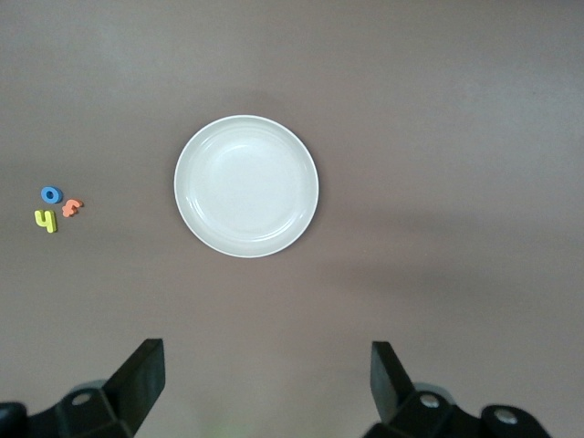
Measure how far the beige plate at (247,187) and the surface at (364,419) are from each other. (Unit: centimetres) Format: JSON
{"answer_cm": 45.2}
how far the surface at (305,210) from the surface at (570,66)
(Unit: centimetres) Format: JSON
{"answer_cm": 40.5}
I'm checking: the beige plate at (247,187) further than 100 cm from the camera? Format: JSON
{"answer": false}
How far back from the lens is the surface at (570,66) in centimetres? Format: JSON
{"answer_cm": 47.0}
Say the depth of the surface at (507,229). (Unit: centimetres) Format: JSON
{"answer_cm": 52.6}
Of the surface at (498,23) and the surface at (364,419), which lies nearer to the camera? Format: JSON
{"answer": "surface at (498,23)"}
